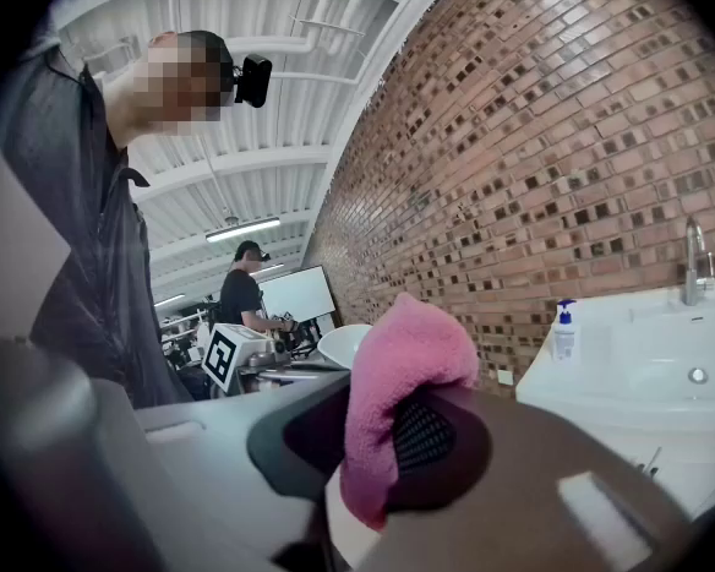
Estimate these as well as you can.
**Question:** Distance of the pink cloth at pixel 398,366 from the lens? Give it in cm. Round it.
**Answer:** approx. 7 centimeters

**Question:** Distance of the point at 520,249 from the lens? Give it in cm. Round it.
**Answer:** approx. 59 centimeters

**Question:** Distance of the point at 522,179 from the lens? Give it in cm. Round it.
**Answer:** approx. 50 centimeters

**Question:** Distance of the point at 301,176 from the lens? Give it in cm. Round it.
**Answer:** approx. 262 centimeters

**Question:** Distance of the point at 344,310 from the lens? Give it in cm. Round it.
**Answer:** approx. 304 centimeters

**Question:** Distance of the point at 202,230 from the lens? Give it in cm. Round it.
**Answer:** approx. 300 centimeters

